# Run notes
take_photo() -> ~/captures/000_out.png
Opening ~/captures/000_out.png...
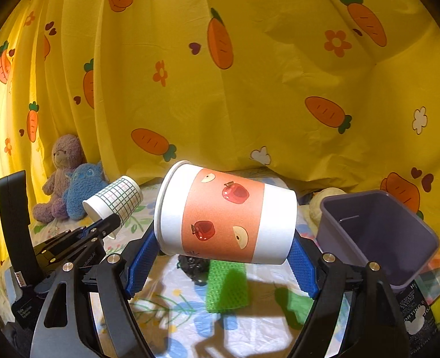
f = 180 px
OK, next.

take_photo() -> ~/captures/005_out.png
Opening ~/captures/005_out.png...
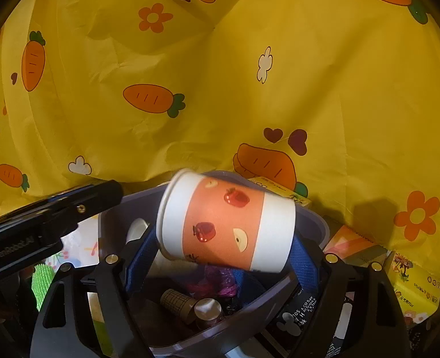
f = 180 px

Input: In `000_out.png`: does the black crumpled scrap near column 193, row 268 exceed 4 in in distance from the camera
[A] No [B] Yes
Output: [B]
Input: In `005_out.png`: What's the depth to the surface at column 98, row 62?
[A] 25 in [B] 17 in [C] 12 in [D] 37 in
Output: [C]
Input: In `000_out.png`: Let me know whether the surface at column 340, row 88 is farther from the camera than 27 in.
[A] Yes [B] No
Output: [B]
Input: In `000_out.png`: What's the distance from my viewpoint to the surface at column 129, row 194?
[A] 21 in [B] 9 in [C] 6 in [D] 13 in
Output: [B]
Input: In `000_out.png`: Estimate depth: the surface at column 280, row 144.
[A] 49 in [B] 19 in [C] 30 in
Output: [B]
